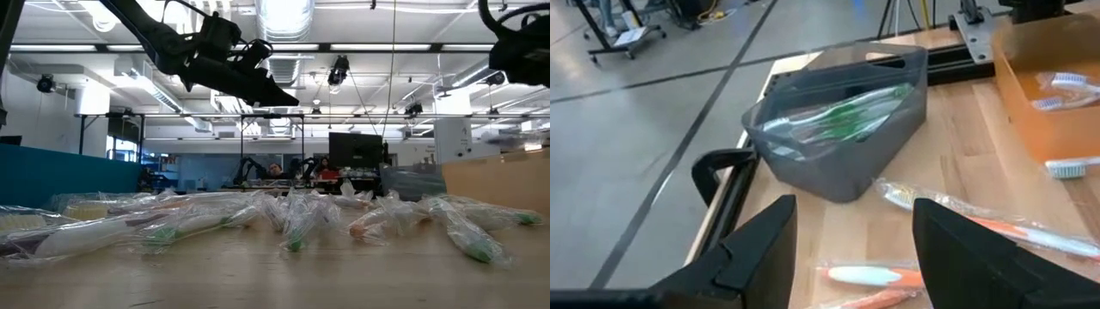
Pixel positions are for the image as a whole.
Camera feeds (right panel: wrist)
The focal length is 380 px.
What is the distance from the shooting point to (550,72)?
4.03 m

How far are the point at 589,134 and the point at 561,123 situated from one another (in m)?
0.47

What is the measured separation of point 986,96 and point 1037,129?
0.13 m

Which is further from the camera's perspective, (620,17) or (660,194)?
(620,17)

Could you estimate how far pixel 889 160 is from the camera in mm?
418

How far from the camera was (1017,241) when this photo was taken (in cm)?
30.3

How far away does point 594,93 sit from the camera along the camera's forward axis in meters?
3.25

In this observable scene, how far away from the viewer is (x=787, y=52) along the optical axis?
2928 millimetres

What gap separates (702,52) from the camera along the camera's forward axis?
338.0 cm

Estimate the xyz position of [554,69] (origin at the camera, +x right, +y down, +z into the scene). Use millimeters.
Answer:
(-2955, -938, 4066)

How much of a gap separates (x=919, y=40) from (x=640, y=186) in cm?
185.2

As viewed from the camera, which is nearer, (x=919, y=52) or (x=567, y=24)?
(x=919, y=52)

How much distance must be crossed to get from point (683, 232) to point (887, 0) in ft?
8.50

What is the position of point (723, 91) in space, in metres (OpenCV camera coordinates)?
(-0.715, -0.441, 2.672)

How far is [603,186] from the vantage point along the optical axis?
2121 millimetres

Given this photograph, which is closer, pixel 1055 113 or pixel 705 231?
pixel 1055 113

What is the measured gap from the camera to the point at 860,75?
508 millimetres
